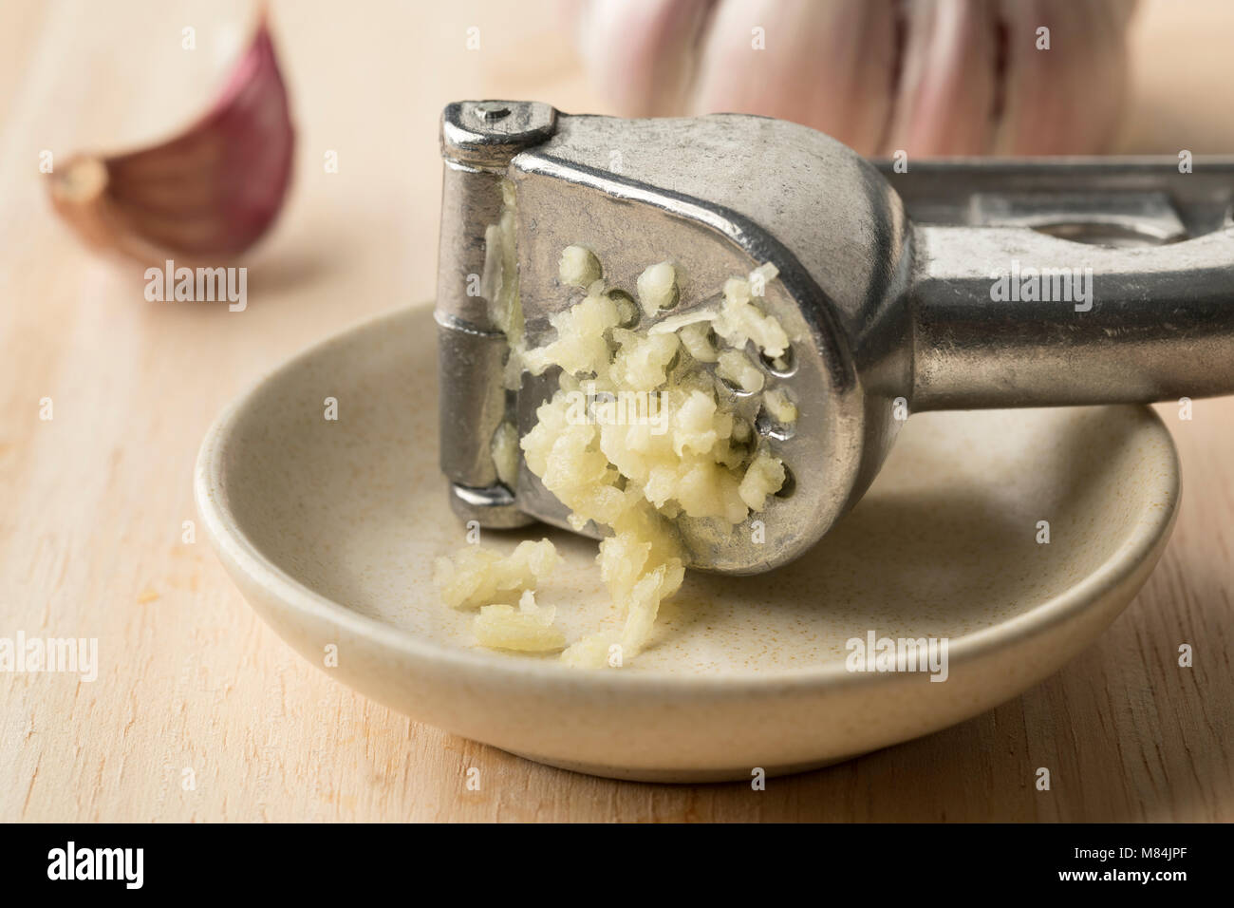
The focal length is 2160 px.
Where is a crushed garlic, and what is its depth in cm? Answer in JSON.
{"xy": [624, 451], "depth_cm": 19.9}
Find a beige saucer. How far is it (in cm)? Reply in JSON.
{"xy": [722, 633], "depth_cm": 20.4}
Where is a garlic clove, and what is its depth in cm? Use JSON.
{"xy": [193, 176], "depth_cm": 28.2}
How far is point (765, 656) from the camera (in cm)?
20.1
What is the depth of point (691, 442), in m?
0.196
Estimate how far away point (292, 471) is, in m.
0.220
